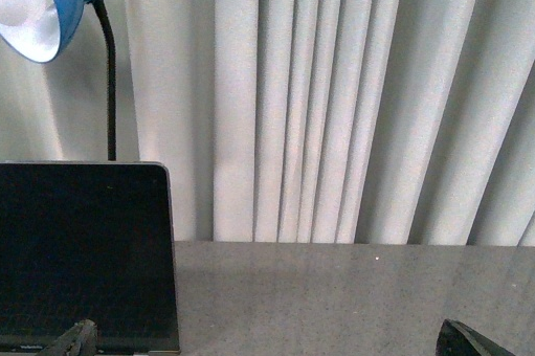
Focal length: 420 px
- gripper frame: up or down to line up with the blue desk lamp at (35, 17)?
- Up.
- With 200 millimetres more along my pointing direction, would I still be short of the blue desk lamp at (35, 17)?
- Yes.
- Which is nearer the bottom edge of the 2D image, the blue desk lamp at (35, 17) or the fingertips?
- The fingertips.
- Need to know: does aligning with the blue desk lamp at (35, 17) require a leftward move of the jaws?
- Yes.
